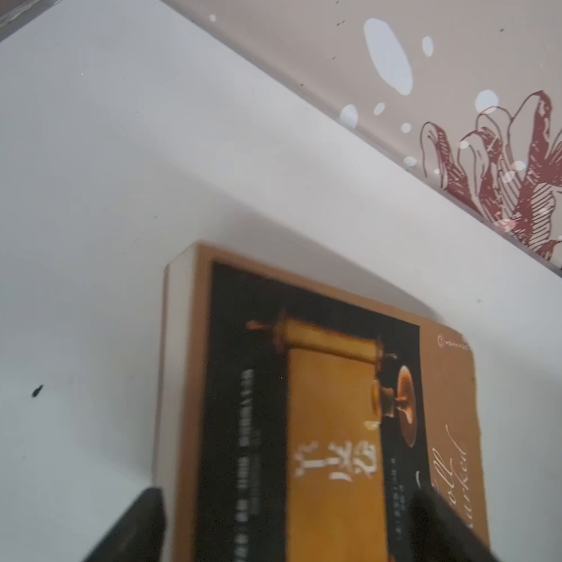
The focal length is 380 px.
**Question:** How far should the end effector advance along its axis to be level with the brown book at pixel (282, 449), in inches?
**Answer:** I'd say 1.3in.

